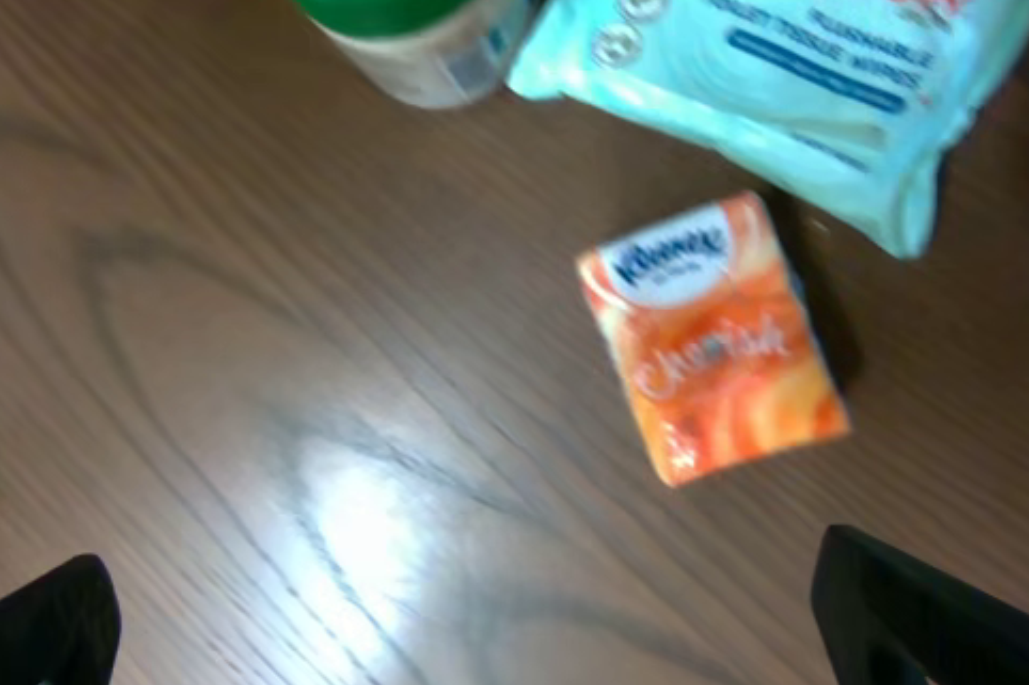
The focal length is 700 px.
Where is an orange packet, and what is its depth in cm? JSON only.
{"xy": [690, 291], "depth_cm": 19.3}
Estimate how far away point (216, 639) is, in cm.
26.8
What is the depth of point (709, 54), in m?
0.193
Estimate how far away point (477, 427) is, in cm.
24.0
